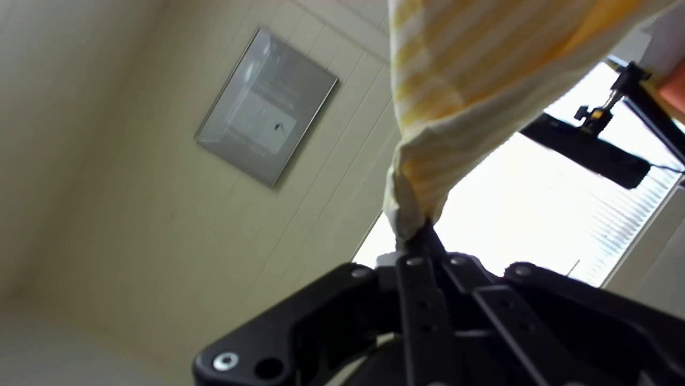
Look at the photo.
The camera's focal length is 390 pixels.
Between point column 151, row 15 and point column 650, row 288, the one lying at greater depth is point column 650, row 288.
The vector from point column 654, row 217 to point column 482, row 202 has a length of 0.86 m.
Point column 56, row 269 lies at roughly 1.89 m from the camera.
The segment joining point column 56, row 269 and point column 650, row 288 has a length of 2.94 m.
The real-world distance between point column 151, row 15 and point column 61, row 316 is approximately 1.50 m.
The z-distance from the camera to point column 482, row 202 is 1.93 m.
